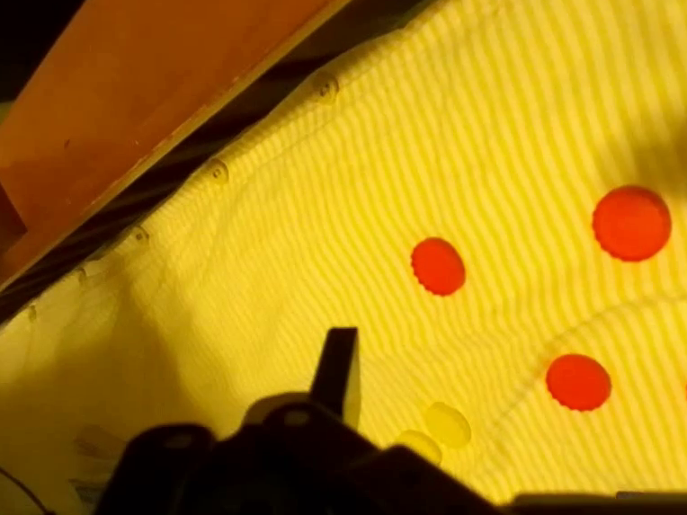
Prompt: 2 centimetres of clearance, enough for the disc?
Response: no

